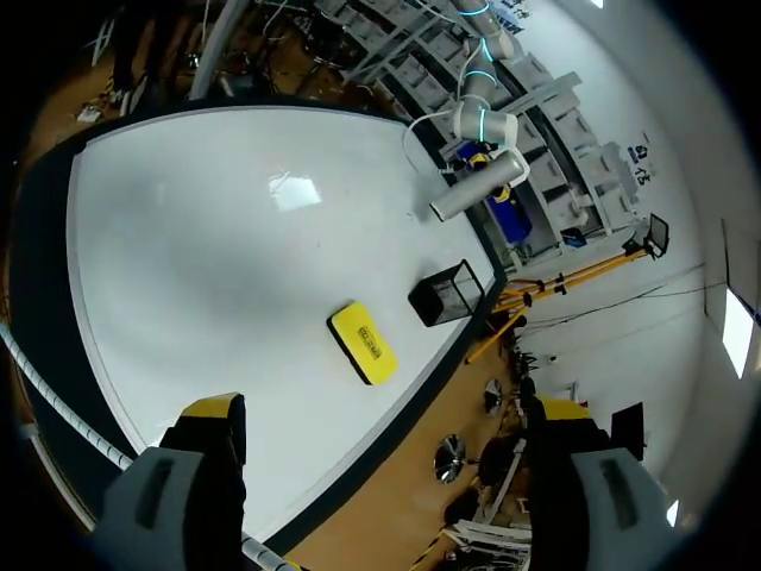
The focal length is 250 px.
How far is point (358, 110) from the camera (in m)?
0.543
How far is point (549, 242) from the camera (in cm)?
195.6
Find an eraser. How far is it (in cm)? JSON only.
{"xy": [360, 343], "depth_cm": 31.1}
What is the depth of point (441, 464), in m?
1.344
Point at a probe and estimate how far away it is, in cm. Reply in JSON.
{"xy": [471, 192], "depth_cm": 39.6}
